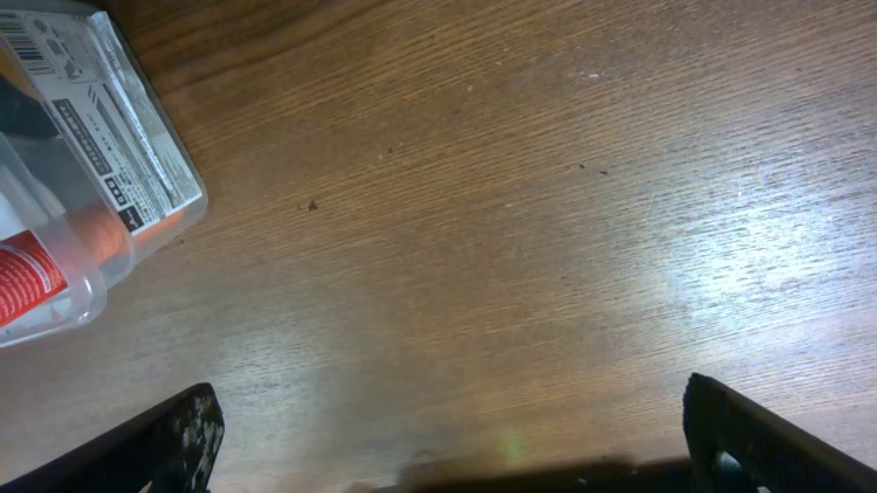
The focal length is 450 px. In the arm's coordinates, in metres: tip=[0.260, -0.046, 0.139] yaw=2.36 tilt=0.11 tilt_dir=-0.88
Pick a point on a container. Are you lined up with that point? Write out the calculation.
Container: at (102, 186)
Going straight down, the gripper lands at: (468, 197)
Gap right in the image ≈ -0.145 m
Gap up in the image ≈ 0.020 m
Image right, in the arm's axes = (cos(yaw), sin(yaw)) = (cos(2.36), sin(2.36)) = (-0.710, 0.704)
Image up, in the arm's axes = (-sin(yaw), cos(yaw)) = (-0.704, -0.710)
Move = gap right * image right + gap up * image up = -0.145 * (-0.710, 0.704) + 0.020 * (-0.704, -0.710) = (0.089, -0.116) m
Target = tip + move = (0.260, -0.046) + (0.089, -0.116) = (0.349, -0.162) m
Distance to move = sqrt(0.089^2 + (-0.116)^2) = 0.146 m
Lined up (within 0.02 m)? 0.146 >= 0.02, so no
